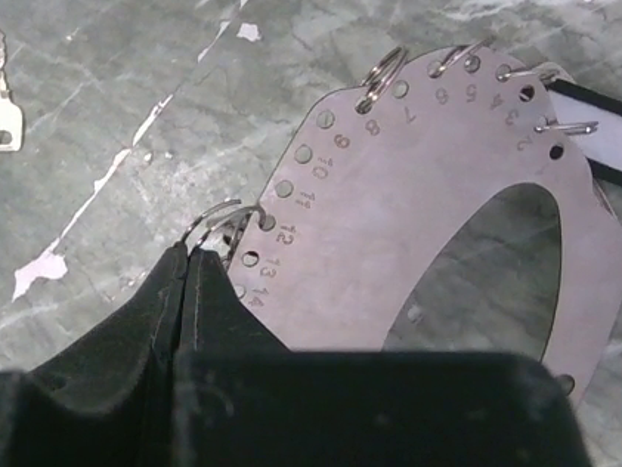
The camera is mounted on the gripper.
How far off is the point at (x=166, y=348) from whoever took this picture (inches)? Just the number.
3.4
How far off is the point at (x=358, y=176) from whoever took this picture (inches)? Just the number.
6.0
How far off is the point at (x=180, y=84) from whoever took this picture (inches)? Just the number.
9.1
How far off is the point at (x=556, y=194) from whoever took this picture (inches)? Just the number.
7.0
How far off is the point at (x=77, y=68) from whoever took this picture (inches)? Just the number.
9.5
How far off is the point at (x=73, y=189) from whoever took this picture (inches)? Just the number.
9.8
